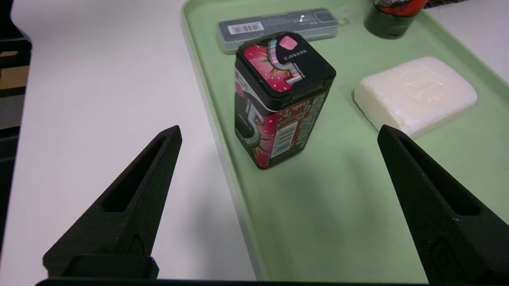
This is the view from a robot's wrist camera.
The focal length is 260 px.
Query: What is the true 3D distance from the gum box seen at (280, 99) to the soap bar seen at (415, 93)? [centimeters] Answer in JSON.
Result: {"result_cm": 14.8}
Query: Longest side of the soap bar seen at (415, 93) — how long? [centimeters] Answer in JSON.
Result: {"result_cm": 8.8}
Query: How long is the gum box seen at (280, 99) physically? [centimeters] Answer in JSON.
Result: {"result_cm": 8.4}
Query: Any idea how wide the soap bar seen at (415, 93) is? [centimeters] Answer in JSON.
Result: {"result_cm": 6.2}
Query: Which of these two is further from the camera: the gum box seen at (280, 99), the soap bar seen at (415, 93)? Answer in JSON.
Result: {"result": "soap bar"}
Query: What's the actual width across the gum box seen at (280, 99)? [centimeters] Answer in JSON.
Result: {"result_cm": 5.3}
